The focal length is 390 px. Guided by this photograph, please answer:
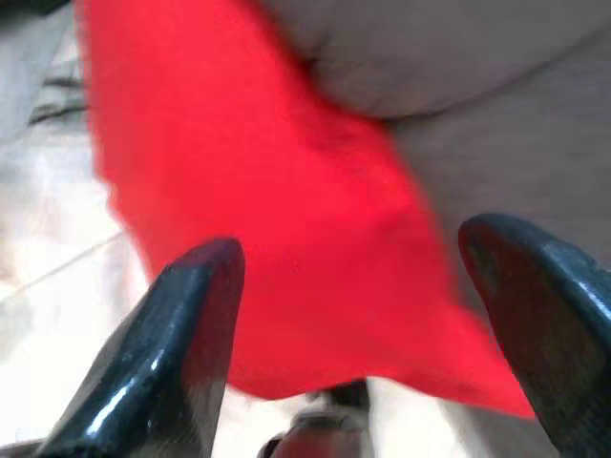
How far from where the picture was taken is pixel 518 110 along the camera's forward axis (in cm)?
17.8

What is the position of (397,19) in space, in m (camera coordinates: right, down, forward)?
(0.034, -0.077, 0.140)

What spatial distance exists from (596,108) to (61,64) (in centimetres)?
92.6

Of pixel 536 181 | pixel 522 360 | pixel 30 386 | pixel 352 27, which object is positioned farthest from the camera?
pixel 30 386

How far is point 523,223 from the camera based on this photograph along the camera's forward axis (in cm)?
8.1

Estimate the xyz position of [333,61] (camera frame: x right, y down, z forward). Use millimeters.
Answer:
(12, -72, 165)

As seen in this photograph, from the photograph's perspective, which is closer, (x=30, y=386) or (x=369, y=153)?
(x=369, y=153)

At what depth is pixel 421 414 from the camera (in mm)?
591

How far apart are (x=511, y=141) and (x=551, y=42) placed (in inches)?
1.70

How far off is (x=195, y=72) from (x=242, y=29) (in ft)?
0.116

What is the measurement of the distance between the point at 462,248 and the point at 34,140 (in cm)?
91.3

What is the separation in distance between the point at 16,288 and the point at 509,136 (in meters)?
0.862

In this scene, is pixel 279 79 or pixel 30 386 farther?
pixel 30 386

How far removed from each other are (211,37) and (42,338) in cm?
72.9

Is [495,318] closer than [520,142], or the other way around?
[495,318]

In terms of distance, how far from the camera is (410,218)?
0.636 feet

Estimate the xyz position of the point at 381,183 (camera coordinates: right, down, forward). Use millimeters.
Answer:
(39, -23, 198)

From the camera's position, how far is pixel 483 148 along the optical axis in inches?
7.21

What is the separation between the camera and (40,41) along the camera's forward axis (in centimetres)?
79.4

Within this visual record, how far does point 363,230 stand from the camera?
18.8 centimetres

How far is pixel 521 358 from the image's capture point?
7.9cm

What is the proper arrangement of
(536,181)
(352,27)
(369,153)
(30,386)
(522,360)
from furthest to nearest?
(30,386) → (369,153) → (536,181) → (352,27) → (522,360)

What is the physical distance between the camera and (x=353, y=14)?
0.468 feet
